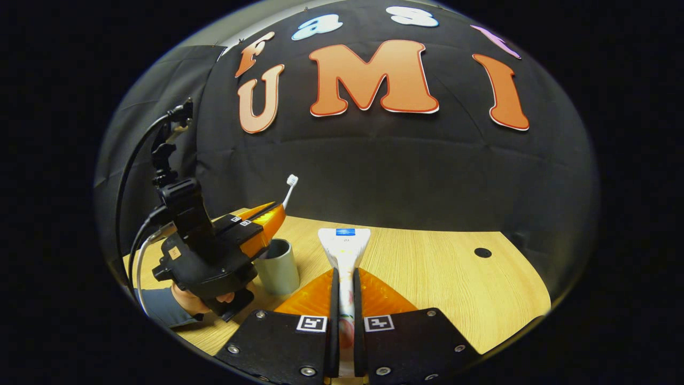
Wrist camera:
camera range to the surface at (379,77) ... 33.7cm
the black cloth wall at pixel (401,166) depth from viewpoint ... 41.8cm
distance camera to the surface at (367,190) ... 47.5cm
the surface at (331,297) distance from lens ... 9.4cm
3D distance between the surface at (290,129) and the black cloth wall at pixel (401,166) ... 36.7cm
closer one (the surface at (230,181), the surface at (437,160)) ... The surface at (437,160)
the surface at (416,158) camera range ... 39.6cm
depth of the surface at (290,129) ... 49.6cm
